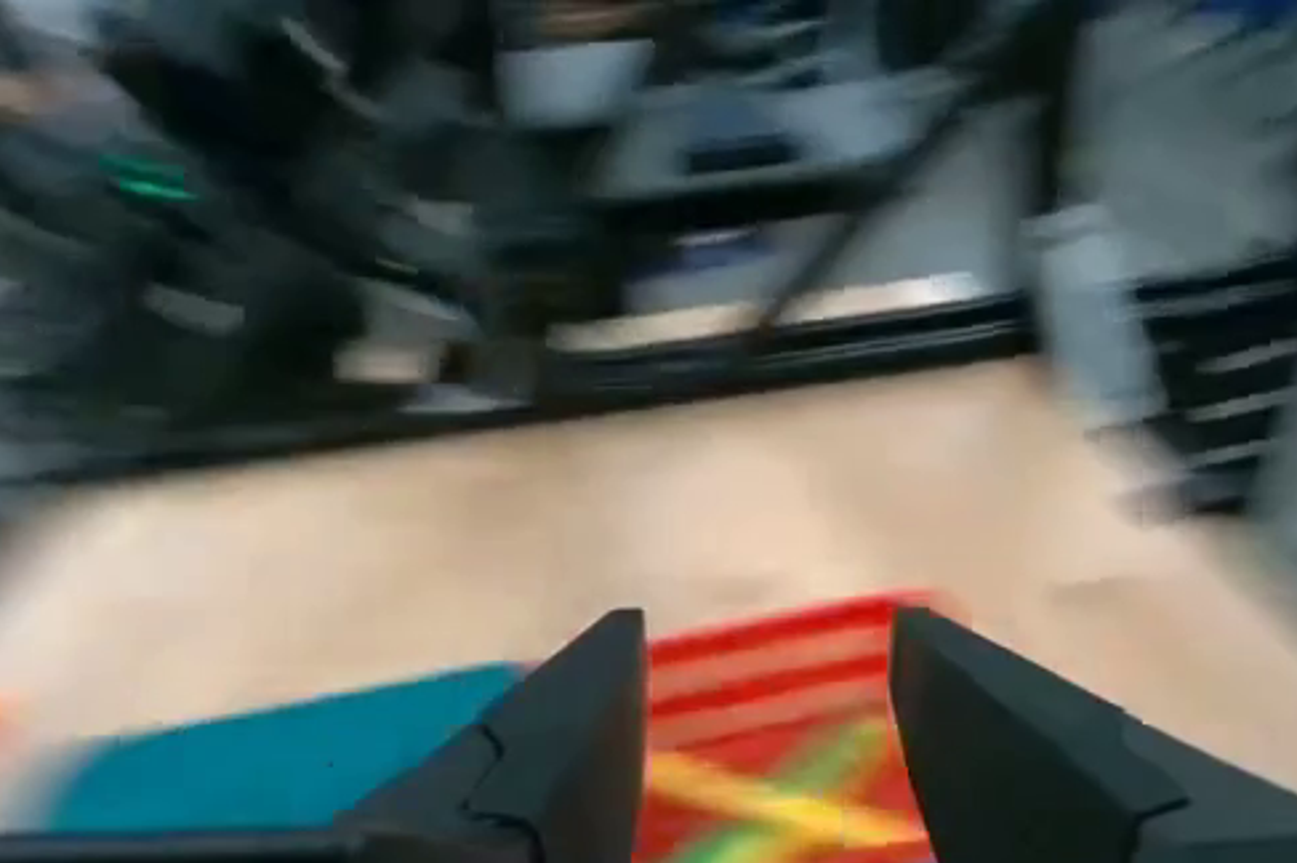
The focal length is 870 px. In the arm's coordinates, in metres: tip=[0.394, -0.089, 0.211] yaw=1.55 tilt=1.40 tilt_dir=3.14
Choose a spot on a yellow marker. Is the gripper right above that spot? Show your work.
Yellow marker: at (688, 781)
Spot straight below the gripper: below the image
Offset right in the image ≈ -0.027 m
Offset up in the image ≈ 0.151 m
Image right, in the arm's axes = (cos(yaw), sin(yaw)) = (cos(1.55), sin(1.55)) = (0.021, 1.000)
Image up, in the arm's axes = (-sin(yaw), cos(yaw)) = (-1.000, 0.021)
Move = offset right × image right + offset up × image up = -0.027 × (0.021, 1.000) + 0.151 × (-1.000, 0.021) = (-0.152, -0.024) m
Goal = tip + move = (0.394, -0.089) + (-0.152, -0.024) = (0.242, -0.113) m
Distance to move = √((-0.152)² + (-0.024)²) = 0.154 m
Lined up (within 0.02 m)? 0.154 ≥ 0.02, so no
